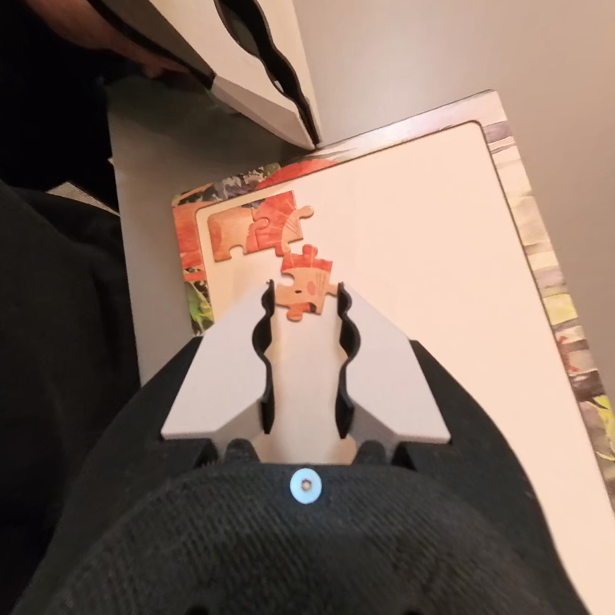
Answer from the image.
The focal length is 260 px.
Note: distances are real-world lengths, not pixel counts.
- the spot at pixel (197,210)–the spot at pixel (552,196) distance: 21.8 cm
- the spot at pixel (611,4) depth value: 14.7 cm
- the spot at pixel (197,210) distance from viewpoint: 18.3 cm
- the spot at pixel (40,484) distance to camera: 13.8 cm
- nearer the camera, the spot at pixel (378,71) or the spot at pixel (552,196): The spot at pixel (552,196)
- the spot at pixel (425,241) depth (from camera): 15.4 cm
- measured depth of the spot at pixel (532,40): 15.3 cm
